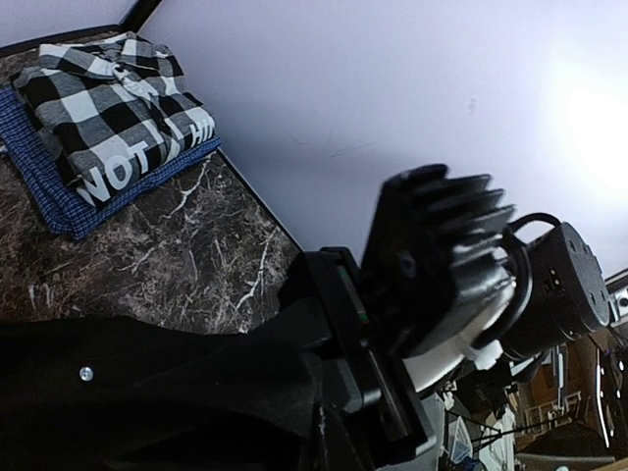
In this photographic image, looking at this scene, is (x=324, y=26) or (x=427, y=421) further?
(x=324, y=26)

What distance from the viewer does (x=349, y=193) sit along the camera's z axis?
24.37 inches

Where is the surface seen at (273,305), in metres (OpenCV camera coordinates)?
(-0.049, 0.106, 0.510)

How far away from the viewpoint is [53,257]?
273 mm

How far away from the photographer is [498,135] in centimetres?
48.4

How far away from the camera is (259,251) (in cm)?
53.6

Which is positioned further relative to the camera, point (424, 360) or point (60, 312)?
point (60, 312)

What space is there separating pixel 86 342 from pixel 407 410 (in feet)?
0.878

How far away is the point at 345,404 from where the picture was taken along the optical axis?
0.344 ft

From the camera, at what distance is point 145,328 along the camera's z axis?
0.301m

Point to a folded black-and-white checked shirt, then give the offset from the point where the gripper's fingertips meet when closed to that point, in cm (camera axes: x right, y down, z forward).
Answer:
(108, 118), offset (-22.3, -18.6, 22.4)

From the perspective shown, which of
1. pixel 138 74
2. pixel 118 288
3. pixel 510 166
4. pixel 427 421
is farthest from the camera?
pixel 510 166

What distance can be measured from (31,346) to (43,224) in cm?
13.4

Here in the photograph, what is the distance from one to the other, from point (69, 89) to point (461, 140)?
56.8 cm

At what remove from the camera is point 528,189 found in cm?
51.9

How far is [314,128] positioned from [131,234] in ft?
1.157

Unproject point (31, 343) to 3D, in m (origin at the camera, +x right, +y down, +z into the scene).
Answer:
(-0.227, 0.089, 0.205)

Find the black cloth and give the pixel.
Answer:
(147, 393)

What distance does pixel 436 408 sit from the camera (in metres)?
0.843
